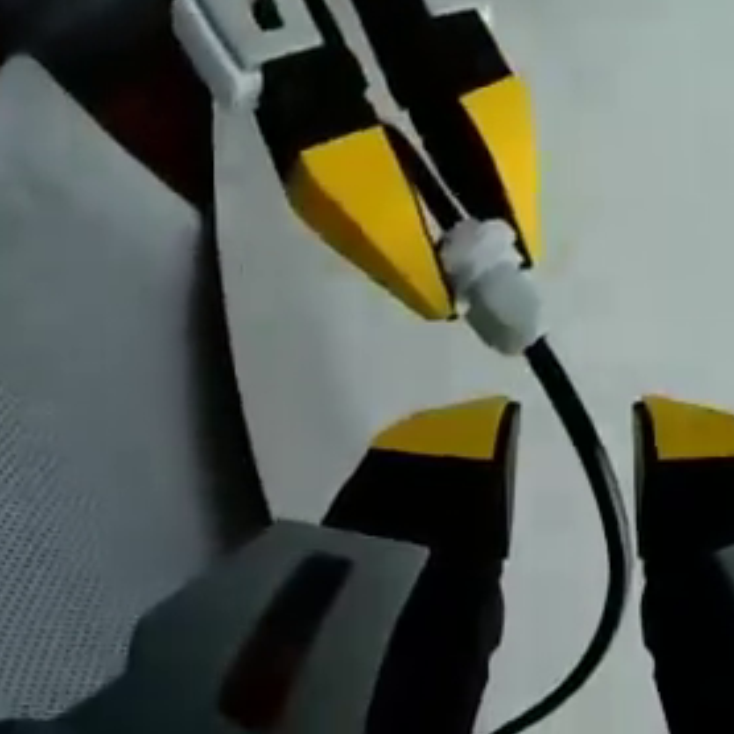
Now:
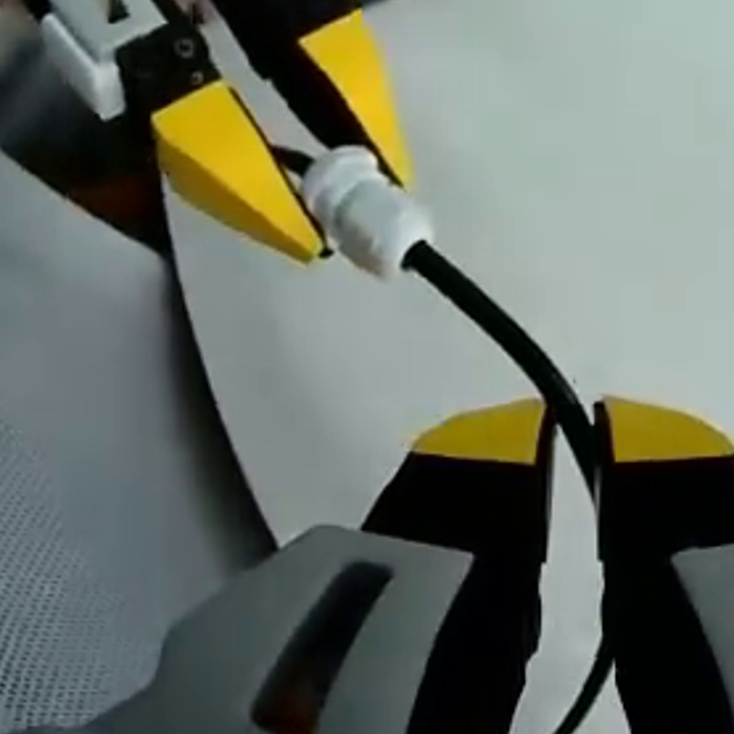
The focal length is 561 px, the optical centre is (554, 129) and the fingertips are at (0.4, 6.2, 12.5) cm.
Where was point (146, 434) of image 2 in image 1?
[157, 394]
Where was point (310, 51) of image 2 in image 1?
[470, 111]
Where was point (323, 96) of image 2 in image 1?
[475, 159]
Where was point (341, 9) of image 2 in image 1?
[502, 68]
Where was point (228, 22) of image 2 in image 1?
[368, 33]
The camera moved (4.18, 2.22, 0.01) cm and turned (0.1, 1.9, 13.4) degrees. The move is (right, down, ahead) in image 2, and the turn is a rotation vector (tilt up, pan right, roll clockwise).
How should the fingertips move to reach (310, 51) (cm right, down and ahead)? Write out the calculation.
In image 1: (470, 111)
Lens distortion: too large to triangulate
Depth by eye ≈ 13.4 cm
Right of the camera ≈ -6.3 cm
Down from the camera ≈ -2.0 cm
From the fingertips = (right, down, depth) − fingertips = (-6.3, -2.0, 13.4) − (0.4, 6.2, 12.5) = (-6.7, -8.2, 0.9) cm
If I closed now, would that point be between the fingertips? no
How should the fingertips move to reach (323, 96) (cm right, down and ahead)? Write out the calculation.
In image 1: (475, 159)
Lens distortion: too large to triangulate
Depth by eye ≈ 13.8 cm
Right of the camera ≈ -6.0 cm
Down from the camera ≈ -0.9 cm
From the fingertips = (right, down, depth) − fingertips = (-6.0, -0.9, 13.8) − (0.4, 6.2, 12.5) = (-6.4, -7.1, 1.3) cm
If I closed now, would that point be between the fingertips? no
